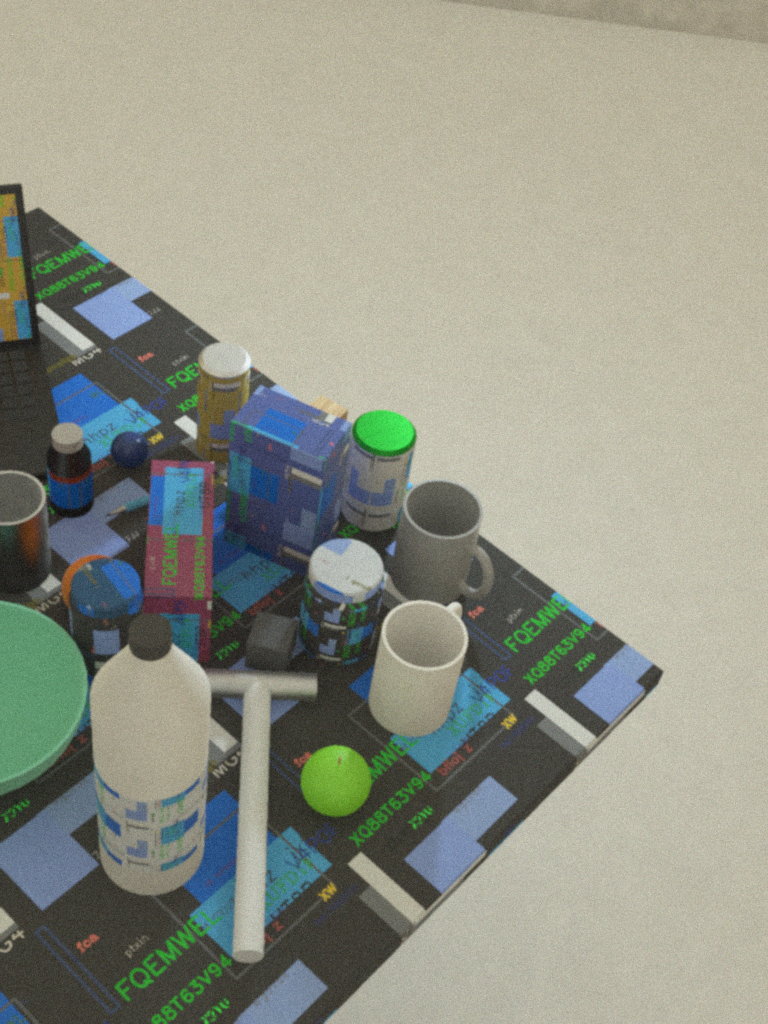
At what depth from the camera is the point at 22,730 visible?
1.248 meters

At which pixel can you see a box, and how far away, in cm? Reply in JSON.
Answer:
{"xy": [284, 478], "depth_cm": 132.3}

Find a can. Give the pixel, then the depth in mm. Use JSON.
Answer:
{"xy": [220, 397], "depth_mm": 1425}

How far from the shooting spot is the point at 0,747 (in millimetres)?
1234

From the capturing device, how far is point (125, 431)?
57.83 inches

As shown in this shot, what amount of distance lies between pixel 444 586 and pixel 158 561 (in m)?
0.292

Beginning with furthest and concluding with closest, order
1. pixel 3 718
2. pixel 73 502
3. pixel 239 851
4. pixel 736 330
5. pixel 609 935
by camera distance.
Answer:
pixel 736 330
pixel 609 935
pixel 73 502
pixel 3 718
pixel 239 851

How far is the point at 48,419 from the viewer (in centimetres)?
149.9

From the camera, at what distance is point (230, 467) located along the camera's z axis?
134.7 cm

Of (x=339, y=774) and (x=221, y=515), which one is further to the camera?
(x=221, y=515)

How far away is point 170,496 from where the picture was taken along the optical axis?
1327mm

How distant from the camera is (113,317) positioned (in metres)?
1.640

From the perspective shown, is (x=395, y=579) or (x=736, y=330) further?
(x=736, y=330)

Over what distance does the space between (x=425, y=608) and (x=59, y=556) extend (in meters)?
0.385

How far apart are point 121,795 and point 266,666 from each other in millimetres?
291

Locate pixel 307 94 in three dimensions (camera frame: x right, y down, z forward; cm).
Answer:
(-18.5, -101.2, 335.6)

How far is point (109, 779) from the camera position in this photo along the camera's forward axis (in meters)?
1.043

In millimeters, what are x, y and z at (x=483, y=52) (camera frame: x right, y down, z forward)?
(258, -1191, 3589)

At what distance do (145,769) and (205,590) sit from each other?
269mm
